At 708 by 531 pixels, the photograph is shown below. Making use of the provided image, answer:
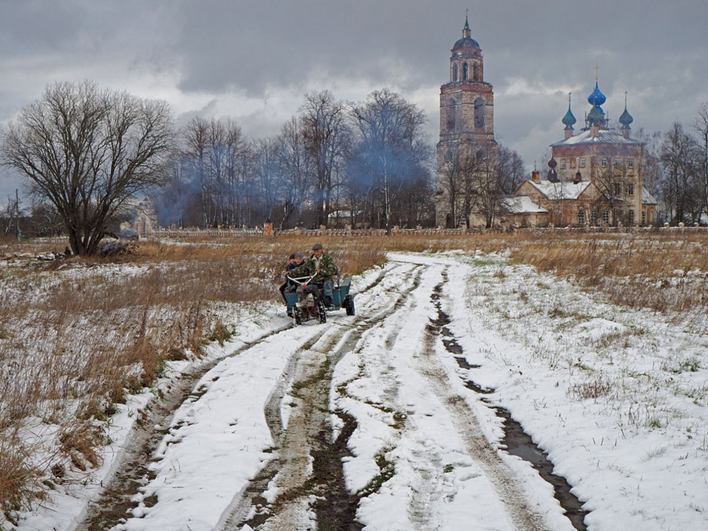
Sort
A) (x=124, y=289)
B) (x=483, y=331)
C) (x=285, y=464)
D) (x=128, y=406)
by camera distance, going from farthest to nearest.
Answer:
(x=124, y=289)
(x=483, y=331)
(x=128, y=406)
(x=285, y=464)

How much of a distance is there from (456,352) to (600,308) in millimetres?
4284

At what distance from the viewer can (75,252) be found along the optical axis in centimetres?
2995

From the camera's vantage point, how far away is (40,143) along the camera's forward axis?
2831 centimetres

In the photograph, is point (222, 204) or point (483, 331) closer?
point (483, 331)

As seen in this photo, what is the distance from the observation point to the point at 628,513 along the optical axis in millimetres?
4242

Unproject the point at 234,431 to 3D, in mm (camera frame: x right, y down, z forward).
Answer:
(-1130, 1573, 5891)

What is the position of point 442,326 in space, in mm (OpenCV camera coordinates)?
(1673, 1160, 11758)

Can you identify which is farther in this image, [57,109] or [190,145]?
[190,145]

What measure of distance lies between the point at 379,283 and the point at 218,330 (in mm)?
9371

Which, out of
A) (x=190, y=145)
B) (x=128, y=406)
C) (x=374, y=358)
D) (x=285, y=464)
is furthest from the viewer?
(x=190, y=145)

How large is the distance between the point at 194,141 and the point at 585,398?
206ft

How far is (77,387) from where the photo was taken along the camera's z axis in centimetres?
664

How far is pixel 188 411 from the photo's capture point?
6555 millimetres

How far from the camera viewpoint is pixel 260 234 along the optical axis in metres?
51.2

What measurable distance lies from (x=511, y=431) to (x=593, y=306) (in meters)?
7.13

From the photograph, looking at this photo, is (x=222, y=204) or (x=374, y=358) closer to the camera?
(x=374, y=358)

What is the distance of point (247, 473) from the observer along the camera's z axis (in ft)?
16.4

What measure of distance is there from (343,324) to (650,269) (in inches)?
392

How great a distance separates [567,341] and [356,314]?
473 cm

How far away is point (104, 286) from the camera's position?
1596 cm

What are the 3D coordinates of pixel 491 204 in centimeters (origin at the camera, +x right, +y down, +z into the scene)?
(1440, -635, 6500)

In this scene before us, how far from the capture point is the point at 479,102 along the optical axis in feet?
261
